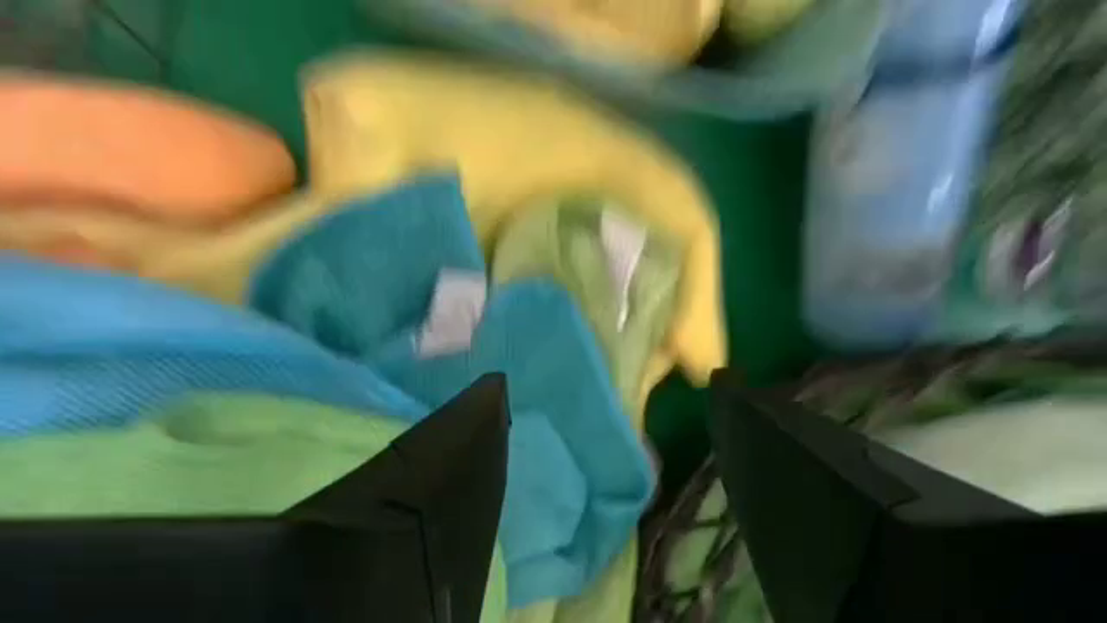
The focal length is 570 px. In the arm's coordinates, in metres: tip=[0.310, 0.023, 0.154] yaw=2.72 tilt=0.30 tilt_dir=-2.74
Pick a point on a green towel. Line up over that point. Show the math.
Green towel: at (191, 459)
Going straight down, the gripper lands at: (518, 314)
Gap right in the picture ≈ -0.094 m
Gap up in the picture ≈ -0.025 m
Picture right, in the arm's axes = (cos(yaw), sin(yaw)) = (cos(2.72), sin(2.72)) = (-0.912, 0.409)
Picture up, in the arm's axes = (-sin(yaw), cos(yaw)) = (-0.409, -0.912)
Move = gap right * picture right + gap up * picture up = -0.094 * (-0.912, 0.409) + (-0.025) * (-0.409, -0.912) = (0.096, -0.016) m
Target = tip + move = (0.310, 0.023) + (0.096, -0.016) = (0.406, 0.007) m
Length of the move = sqrt(0.096^2 + (-0.016)^2) = 0.097 m
Lined up before the move (within 0.02 m)? 0.097 >= 0.02, so no
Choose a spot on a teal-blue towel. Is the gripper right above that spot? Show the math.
Teal-blue towel: at (518, 362)
Going straight down, the gripper lands at: (518, 314)
Gap right in the picture ≈ 0.000 m
Gap up in the picture ≈ -0.020 m
Picture right, in the arm's axes = (cos(yaw), sin(yaw)) = (cos(2.72), sin(2.72)) = (-0.912, 0.409)
Picture up, in the arm's axes = (-sin(yaw), cos(yaw)) = (-0.409, -0.912)
Move = gap right * picture right + gap up * picture up = 0.000 * (-0.912, 0.409) + (-0.020) * (-0.409, -0.912) = (0.008, 0.018) m
Target = tip + move = (0.310, 0.023) + (0.008, 0.018) = (0.318, 0.041) m
Length of the move = sqrt(0.008^2 + 0.018^2) = 0.01970 m
Lined up (within 0.02 m)? 0.01970 < 0.02, so yes
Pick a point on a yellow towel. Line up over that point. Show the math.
Yellow towel: at (518, 156)
Going straight down, the gripper lands at: (518, 314)
Gap right in the picture ≈ -0.001 m
Gap up in the picture ≈ 0.060 m
Picture right, in the arm's axes = (cos(yaw), sin(yaw)) = (cos(2.72), sin(2.72)) = (-0.912, 0.409)
Picture up, in the arm's axes = (-sin(yaw), cos(yaw)) = (-0.409, -0.912)
Move = gap right * picture right + gap up * picture up = -0.001 * (-0.912, 0.409) + 0.060 * (-0.409, -0.912) = (-0.024, -0.055) m
Target = tip + move = (0.310, 0.023) + (-0.024, -0.055) = (0.286, -0.032) m
Length of the move = sqrt((-0.024)^2 + (-0.055)^2) = 0.060 m
Lined up before the move (within 0.02 m)? 0.060 >= 0.02, so no
